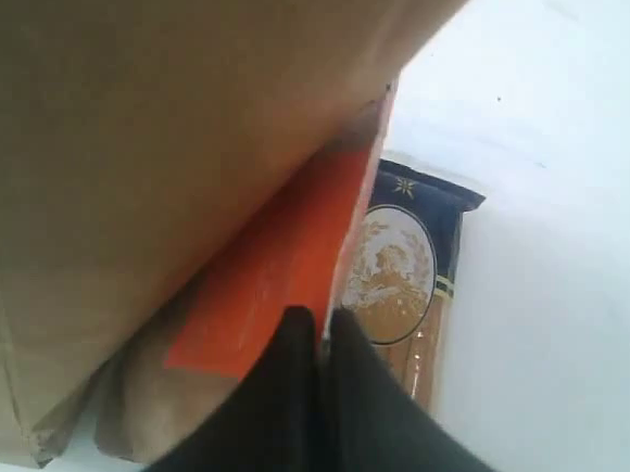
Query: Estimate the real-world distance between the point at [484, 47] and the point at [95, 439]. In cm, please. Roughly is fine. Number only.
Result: 33
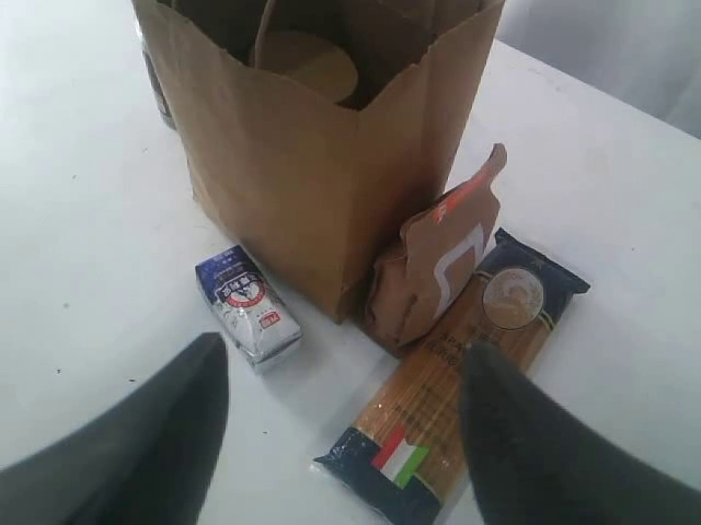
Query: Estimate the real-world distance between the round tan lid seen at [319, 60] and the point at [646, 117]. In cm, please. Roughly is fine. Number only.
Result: 44
